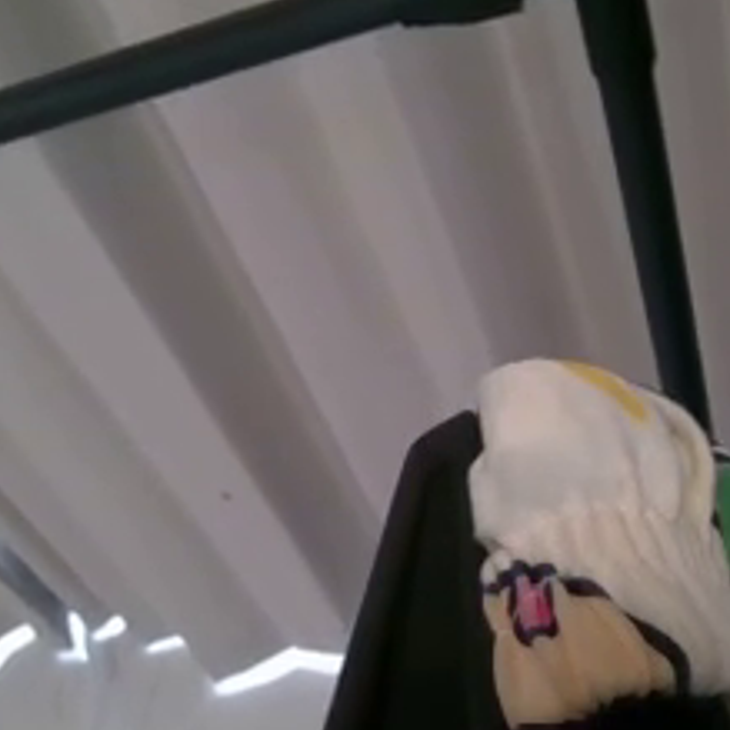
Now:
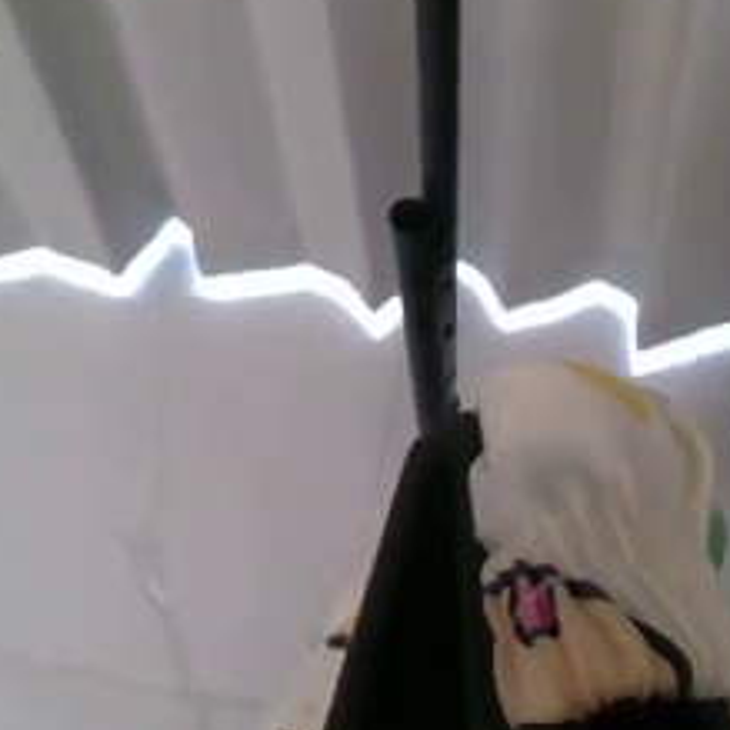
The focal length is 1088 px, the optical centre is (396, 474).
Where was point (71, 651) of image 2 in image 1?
out of view
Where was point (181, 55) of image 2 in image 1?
[384, 463]
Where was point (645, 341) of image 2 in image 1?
out of view
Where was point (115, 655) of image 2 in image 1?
out of view
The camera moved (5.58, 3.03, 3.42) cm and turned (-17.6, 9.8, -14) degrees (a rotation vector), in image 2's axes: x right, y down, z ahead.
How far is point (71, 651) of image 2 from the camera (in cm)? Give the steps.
Match in image 1: out of view, so can't triangulate
Depth ≈ 122.7 cm
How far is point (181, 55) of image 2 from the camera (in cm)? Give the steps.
Match in image 1: (384, 463)
Lens distortion: small
Without the rotation = (384, 463) rotated by (17.6, -9.8, 14) degrees = (237, 89)
Shift in x = 237 - 181 = 56 px
Pixels from centre = 237 - 396 = -159 px
Depth = (focal length * move right - pixels from centre * move ahead) / shift = (1088 * 5.58 - (-159) * 3.42) / 56 = (6071.04 - (-543.78)) / 56 = 6614.82 / 56 = 118.1 cm
